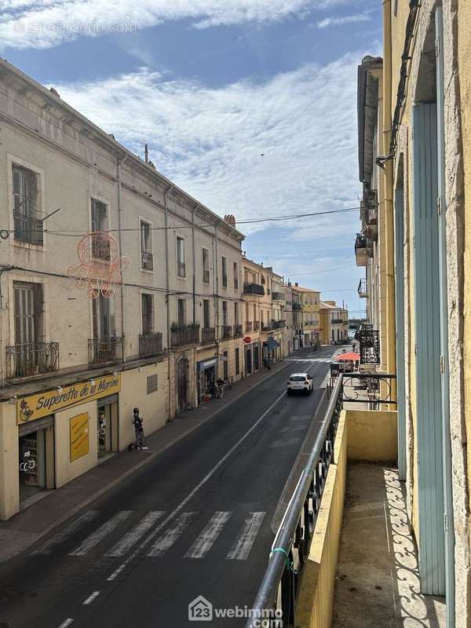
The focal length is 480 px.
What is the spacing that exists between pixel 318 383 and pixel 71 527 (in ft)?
87.0

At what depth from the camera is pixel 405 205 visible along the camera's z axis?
205 inches

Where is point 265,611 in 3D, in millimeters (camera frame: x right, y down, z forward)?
(108, 1066, 1728)

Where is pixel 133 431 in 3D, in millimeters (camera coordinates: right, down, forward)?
(-4090, 4721, 19422)

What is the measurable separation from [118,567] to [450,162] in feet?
31.7

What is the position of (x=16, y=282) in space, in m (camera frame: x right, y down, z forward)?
(-6.01, -0.87, 13.23)

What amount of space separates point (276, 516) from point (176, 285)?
50.4ft

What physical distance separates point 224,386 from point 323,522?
29551 mm

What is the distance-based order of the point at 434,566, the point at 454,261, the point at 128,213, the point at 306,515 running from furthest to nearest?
the point at 128,213
the point at 434,566
the point at 306,515
the point at 454,261

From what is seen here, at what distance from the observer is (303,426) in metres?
21.3

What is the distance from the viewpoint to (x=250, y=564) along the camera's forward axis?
925 cm

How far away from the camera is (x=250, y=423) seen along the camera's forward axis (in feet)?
73.9

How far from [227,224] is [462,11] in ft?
97.5

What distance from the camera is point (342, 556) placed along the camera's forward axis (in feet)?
15.7

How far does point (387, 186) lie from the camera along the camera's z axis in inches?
415

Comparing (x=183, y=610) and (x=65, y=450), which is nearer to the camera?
(x=183, y=610)

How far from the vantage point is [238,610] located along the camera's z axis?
7.83 meters

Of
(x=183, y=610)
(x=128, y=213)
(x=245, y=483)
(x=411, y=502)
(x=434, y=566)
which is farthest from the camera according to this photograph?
(x=128, y=213)

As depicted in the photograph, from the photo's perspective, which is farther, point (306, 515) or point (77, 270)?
point (77, 270)

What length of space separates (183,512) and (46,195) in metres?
9.81

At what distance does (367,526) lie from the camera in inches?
214

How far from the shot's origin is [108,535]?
10.9 m

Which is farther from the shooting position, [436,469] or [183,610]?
[183,610]
